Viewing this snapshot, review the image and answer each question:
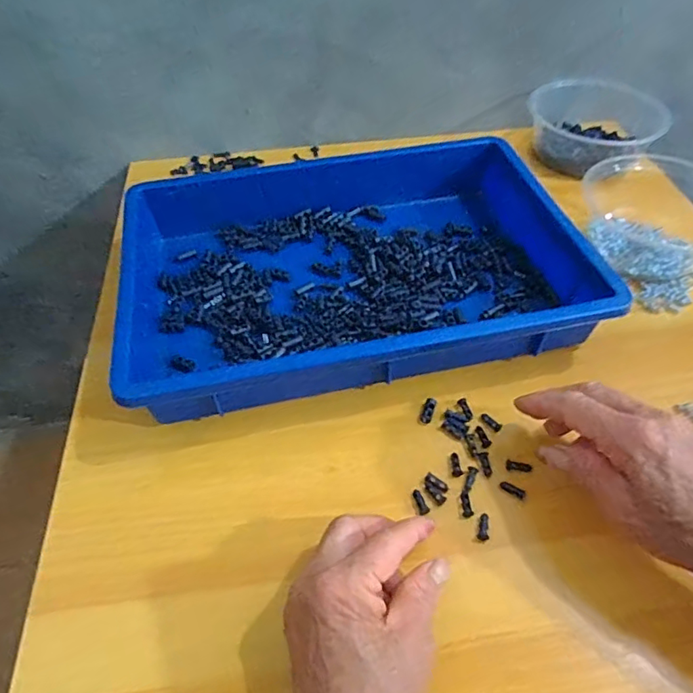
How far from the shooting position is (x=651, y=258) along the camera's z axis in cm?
47.1

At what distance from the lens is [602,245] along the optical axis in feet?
1.596

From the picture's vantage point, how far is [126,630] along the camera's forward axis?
29.7 centimetres

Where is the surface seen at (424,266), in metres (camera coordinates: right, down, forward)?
(0.071, -0.073, 0.475)

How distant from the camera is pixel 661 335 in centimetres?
43.8

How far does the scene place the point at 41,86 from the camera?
1.763ft

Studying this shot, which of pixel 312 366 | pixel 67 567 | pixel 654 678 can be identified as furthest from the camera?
pixel 312 366

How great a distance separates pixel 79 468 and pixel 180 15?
442 millimetres

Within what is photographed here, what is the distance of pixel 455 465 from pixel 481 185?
29.2cm

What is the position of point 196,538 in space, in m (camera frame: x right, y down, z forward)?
(-0.095, 0.122, 0.334)

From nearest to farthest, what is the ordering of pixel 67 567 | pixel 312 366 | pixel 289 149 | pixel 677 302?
pixel 67 567, pixel 312 366, pixel 677 302, pixel 289 149

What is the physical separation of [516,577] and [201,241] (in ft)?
1.271

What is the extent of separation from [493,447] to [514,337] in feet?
0.265

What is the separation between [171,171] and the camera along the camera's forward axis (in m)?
0.603

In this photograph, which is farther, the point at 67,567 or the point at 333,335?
the point at 333,335

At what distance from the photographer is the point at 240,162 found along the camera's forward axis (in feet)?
2.004

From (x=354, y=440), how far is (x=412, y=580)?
0.115 meters

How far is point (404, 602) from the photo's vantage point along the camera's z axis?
0.269 metres

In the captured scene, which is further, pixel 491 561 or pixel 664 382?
pixel 664 382

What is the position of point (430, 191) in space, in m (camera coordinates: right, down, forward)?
(0.085, -0.156, 0.530)

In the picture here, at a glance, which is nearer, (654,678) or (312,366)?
(654,678)

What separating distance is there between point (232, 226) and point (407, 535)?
1.137 ft

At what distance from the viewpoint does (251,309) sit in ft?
1.454
